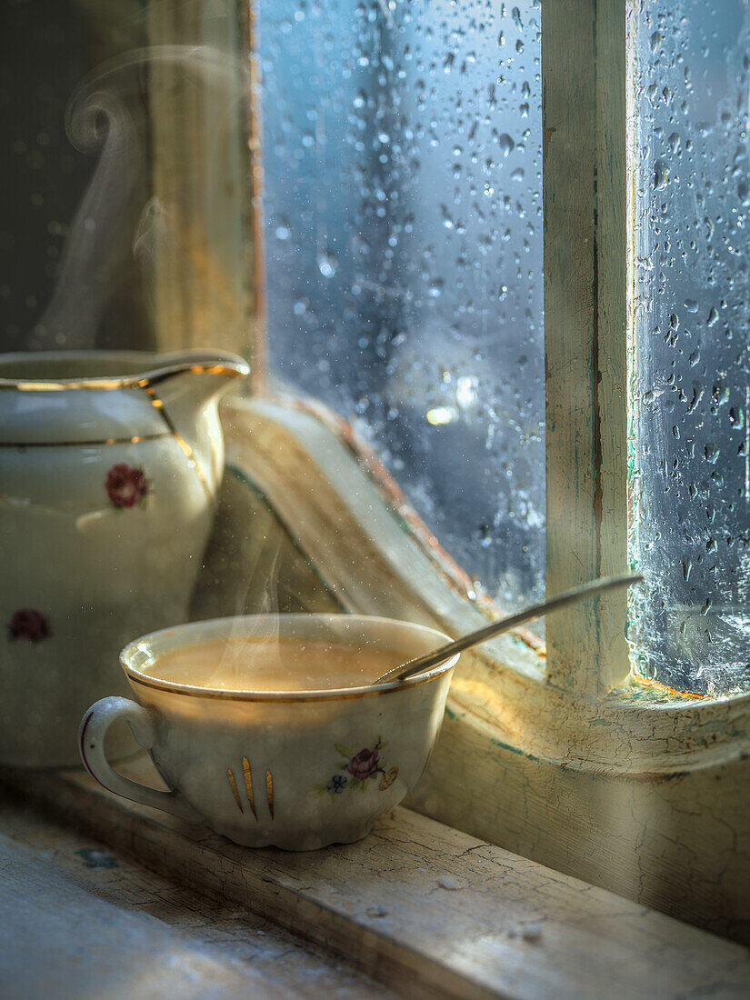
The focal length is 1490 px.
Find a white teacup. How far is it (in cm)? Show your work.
Position in the image: (277, 734)
Opposite edges: (82, 746), (439, 725)
Size in the image = sqrt((439 - 82)^2 + (746 - 725)^2) = 358 px
Actual size: about 10.6 cm
Depth = focal length * actual size / size in the image = 1490 * 10.6 / 358 = 44.1 cm
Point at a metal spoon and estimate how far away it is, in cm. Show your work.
Position in the image: (504, 627)
Opposite edges: (370, 685), (638, 575)
Size in the image = sqrt((638 - 370)^2 + (685 - 575)^2) = 290 px
Actual size: about 8.1 cm
Depth = focal length * actual size / size in the image = 1490 * 8.1 / 290 = 41.6 cm
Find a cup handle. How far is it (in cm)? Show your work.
Position in the image: (145, 739)
Opposite edges: (91, 706), (189, 822)
Size in the image = sqrt((189 - 91)^2 + (822 - 706)^2) = 152 px
Actual size: about 4.6 cm
Depth = focal length * actual size / size in the image = 1490 * 4.6 / 152 = 45.1 cm
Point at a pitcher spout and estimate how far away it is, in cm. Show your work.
Position in the image: (195, 405)
Opposite edges: (189, 351), (211, 501)
Size in the image = sqrt((211 - 189)^2 + (501 - 351)^2) = 152 px
Actual size: about 5.3 cm
Depth = focal length * actual size / size in the image = 1490 * 5.3 / 152 = 52.0 cm
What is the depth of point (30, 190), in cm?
64.5
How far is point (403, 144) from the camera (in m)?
0.538
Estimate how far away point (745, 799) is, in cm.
40.7
